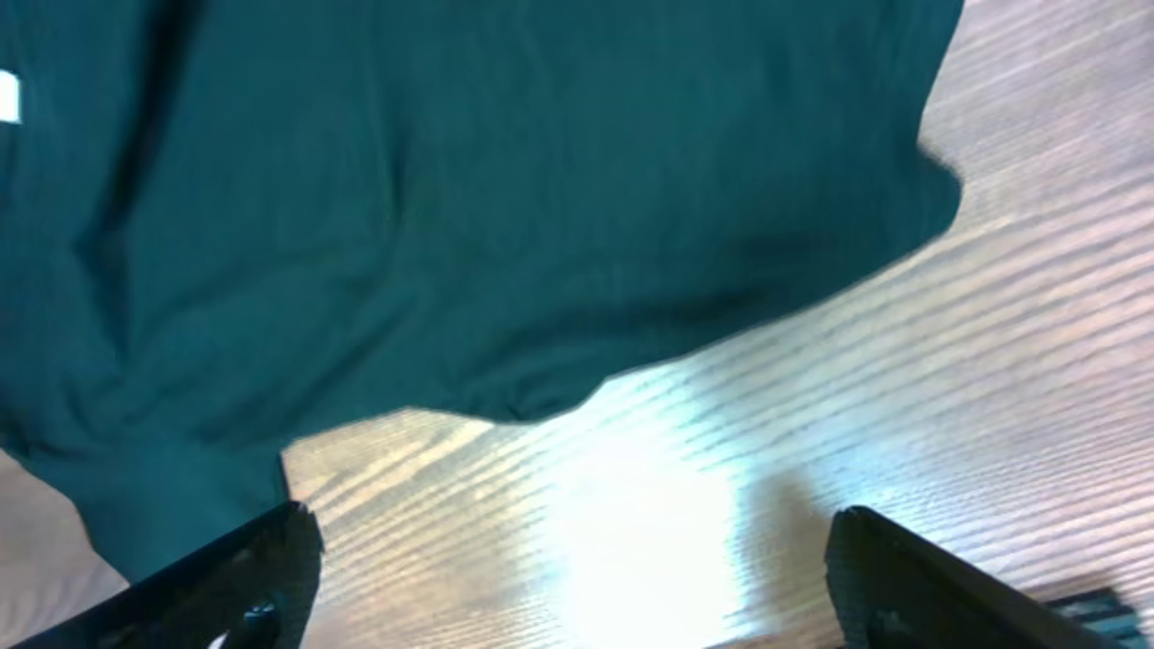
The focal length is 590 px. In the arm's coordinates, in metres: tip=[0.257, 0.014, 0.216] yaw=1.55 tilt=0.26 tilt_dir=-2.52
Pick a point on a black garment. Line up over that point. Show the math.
Black garment: at (370, 206)
Where the gripper would land: (640, 295)
Offset right in the image ≈ -0.154 m
Offset up in the image ≈ 0.045 m
Image right, in the arm's axes = (cos(yaw), sin(yaw)) = (cos(1.55), sin(1.55)) = (0.021, 1.000)
Image up, in the arm's axes = (-sin(yaw), cos(yaw)) = (-1.000, 0.021)
Move = offset right × image right + offset up × image up = -0.154 × (0.021, 1.000) + 0.045 × (-1.000, 0.021) = (-0.048, -0.153) m
Target = tip + move = (0.257, 0.014) + (-0.048, -0.153) = (0.209, -0.139) m
Distance to move = √((-0.048)² + (-0.153)²) = 0.160 m
Lined up before moving (within 0.02 m)? 0.160 ≥ 0.02, so no
